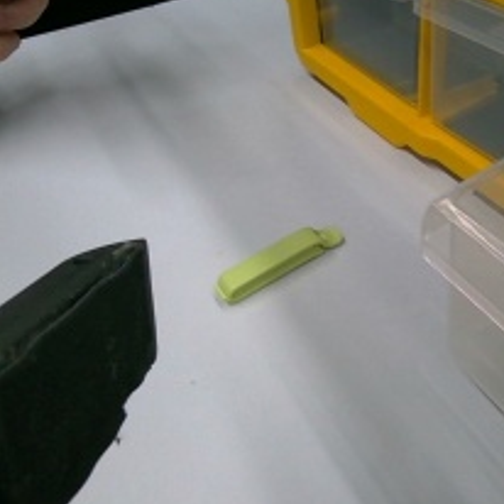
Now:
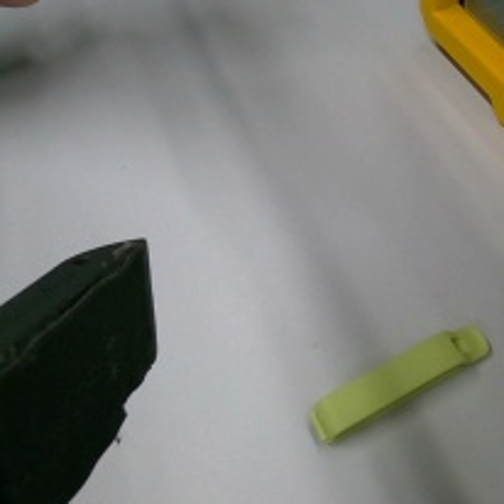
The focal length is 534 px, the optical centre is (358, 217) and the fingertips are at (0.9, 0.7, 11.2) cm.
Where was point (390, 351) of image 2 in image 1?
[270, 243]
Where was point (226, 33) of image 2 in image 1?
[152, 83]
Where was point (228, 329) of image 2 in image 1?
[156, 252]
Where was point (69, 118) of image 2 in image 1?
[29, 144]
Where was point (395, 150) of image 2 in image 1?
[279, 139]
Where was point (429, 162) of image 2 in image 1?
[304, 143]
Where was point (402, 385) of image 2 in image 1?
[279, 257]
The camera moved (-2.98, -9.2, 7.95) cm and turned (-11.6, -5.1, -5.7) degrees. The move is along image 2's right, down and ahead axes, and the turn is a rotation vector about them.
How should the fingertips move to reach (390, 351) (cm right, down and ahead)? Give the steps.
Match in image 1: (270, 243)
Lens distortion: small
Corrected for the turn = (270, 243) rotated by (11.6, 5.1, 5.7) degrees = (321, 128)
Shift in y = 128 - 351 = -223 px
Pixels from centre = 128 - 217 = -89 px
Depth = (focal length * move down - pixels from centre * move ahead) / shift = (534 * (-9.2) - (-89) * 7.95) / (-223) = (-4912.8 - (-707.55)) / (-223) = -4205.25 / (-223) = 18.9 cm
Right of the camera = (x - centre x) * depth / focal length = (390 - 358) * 18.9 / 534 = 1.1 cm
Down from the camera = (y - centre y) * depth / focal length = (351 - 217) * 18.9 / 534 = 4.7 cm
From the fingertips = (right, down, depth) - fingertips = (1.1, 4.7, 18.9) - (0.9, 0.7, 11.2) = (0.2, 4.0, 7.7) cm
Would closing now pinch that exact spot? no
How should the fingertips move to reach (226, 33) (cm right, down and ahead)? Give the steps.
Match in image 1: (152, 83)
Lens distortion: small
Corrected for the turn = (152, 83) rotated by (11.6, 5.1, 5.7) degrees = (212, -53)
Shift in y = -53 - 33 = -86 px
Pixels from centre = -53 - 217 = -270 px
Depth = (focal length * move down - pixels from centre * move ahead) / shift = (534 * (-9.2) - (-270) * 7.95) / (-86) = (-4912.8 - (-2146.5)) / (-86) = -2766.3 / (-86) = 32.2 cm
Right of the camera: about -8.0 cm
Down from the camera: about -11.2 cm
From the fingertips = (right, down, depth) - fingertips = (-8.0, -11.2, 32.2) - (0.9, 0.7, 11.2) = (-8.9, -11.9, 21.0) cm
Would closing now pinch that exact spot? no
